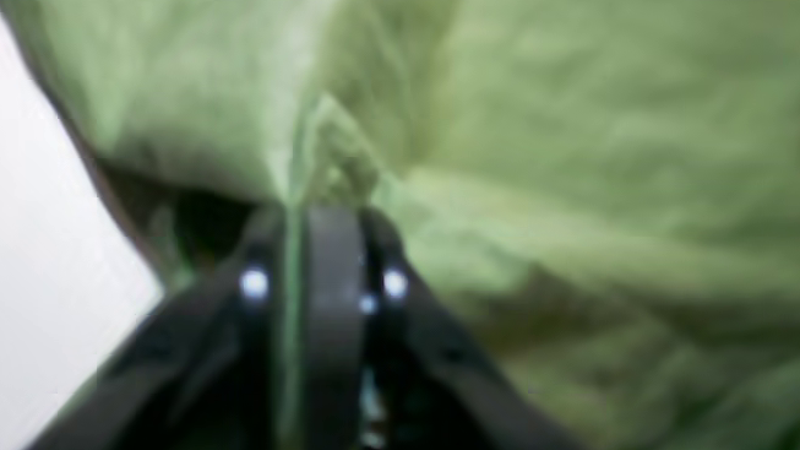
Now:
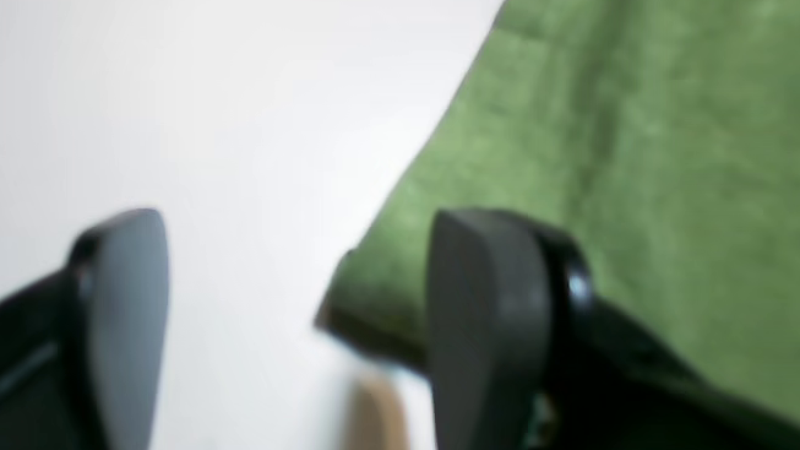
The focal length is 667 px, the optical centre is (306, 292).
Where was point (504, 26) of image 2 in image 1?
out of view
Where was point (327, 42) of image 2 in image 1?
out of view
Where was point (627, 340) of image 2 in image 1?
on the gripper
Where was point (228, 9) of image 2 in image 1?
out of view
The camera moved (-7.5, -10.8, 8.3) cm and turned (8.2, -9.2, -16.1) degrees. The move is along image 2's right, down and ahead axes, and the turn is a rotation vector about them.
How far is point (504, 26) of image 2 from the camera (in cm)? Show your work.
Same point in image 1: out of view, so can't triangulate
Depth ≈ 17.9 cm
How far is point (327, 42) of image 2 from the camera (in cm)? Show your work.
Same point in image 1: out of view, so can't triangulate
Depth ≈ 18.0 cm
